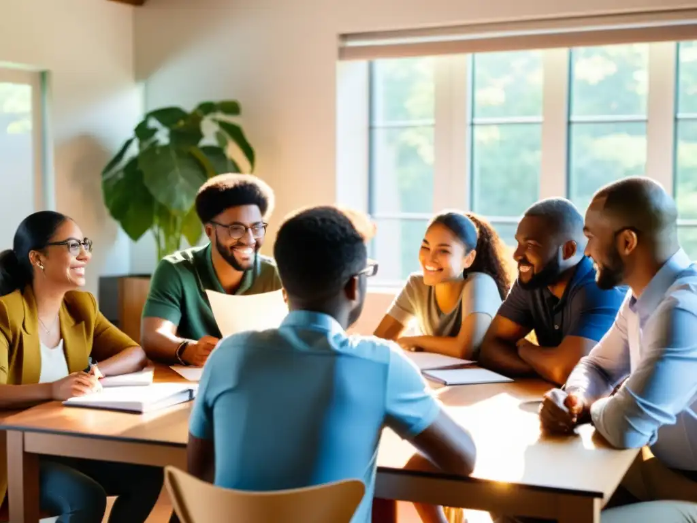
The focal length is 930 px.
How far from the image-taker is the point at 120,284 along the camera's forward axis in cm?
522

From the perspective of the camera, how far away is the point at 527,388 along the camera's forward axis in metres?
2.62

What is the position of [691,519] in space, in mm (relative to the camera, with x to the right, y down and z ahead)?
(743, 559, 2012)

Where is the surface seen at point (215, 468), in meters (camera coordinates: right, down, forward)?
(-0.26, 0.40, 1.78)

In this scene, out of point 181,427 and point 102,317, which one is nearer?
point 181,427

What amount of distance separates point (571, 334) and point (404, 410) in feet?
3.78

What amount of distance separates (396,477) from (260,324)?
3.67 feet

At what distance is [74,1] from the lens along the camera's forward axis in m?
5.15

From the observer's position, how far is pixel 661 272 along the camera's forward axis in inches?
84.0

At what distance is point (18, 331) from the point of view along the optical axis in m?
2.56

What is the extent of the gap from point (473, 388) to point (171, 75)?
11.7ft

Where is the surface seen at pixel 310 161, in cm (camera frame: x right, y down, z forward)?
(-22, -56, 520)

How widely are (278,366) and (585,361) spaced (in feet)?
3.66

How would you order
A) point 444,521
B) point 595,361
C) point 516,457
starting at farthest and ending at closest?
1. point 444,521
2. point 595,361
3. point 516,457

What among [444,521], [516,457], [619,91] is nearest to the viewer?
[516,457]

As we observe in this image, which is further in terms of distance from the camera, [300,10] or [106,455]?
[300,10]

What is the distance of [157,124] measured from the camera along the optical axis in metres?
5.55

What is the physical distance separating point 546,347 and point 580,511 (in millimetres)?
1093

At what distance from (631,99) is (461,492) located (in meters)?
3.28

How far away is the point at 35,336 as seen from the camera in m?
2.61

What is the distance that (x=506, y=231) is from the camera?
4.95 metres

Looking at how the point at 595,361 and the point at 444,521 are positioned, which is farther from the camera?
the point at 444,521

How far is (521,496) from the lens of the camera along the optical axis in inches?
69.5
